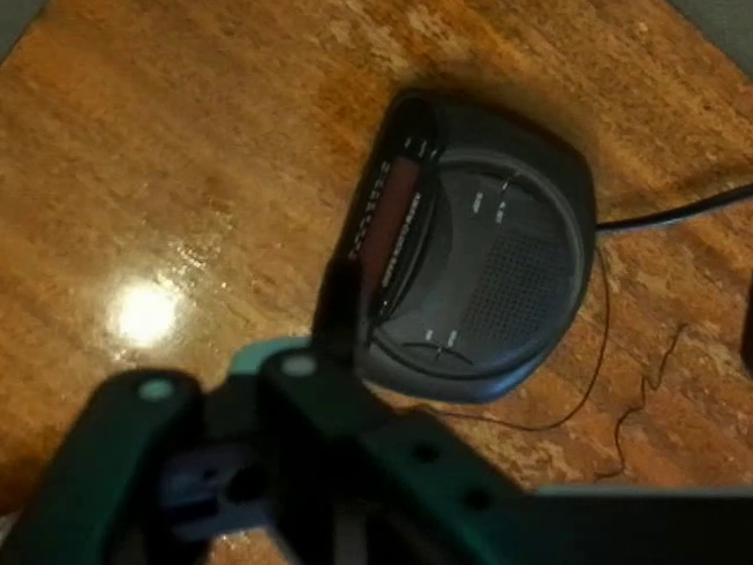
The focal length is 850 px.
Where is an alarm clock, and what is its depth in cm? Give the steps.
Location: (468, 227)
Opposite edges: (347, 217), (582, 295)
Span in the image = √((582 - 347)² + (295 - 217)²) = 248 px
Physical span ≈ 11.1 cm
Distance from the camera = focal length · physical span / span in the image = 850 · 11.1 / 248 = 38.0 cm
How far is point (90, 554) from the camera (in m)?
0.08
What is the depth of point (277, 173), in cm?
39.7
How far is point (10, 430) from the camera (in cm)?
41.9
